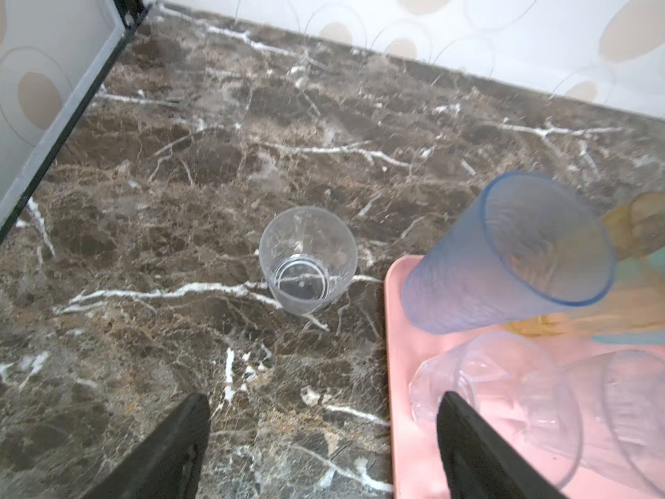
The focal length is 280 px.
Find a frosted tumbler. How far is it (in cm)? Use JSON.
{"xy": [498, 286], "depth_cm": 15.7}
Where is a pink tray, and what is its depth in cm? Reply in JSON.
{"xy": [420, 482], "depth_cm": 22.5}
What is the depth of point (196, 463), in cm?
8.6
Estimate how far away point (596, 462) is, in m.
0.190
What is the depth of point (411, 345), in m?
0.267
